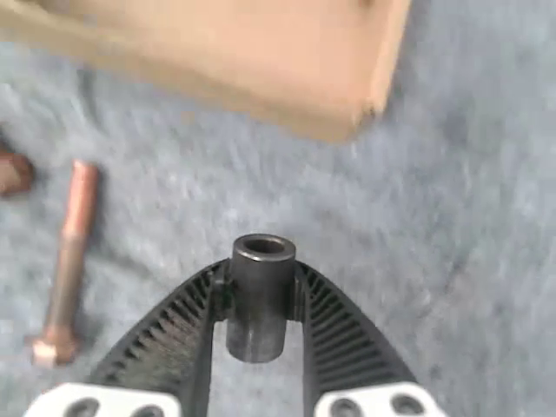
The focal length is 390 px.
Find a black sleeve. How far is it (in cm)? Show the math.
Pixel: (259, 300)
Edges: (257, 363), (264, 233)
Size in the image = √((264 - 257)² + (363 - 233)²) = 130 px
Real size ≈ 3.9 cm
Distance from the camera = focal length × real size / size in the image = 390 × 3.9 / 130 = 11.7 cm
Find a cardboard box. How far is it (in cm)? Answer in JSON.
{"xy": [218, 61], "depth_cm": 17.4}
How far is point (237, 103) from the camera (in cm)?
15.4
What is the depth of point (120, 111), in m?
0.168
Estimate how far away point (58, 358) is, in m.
0.150
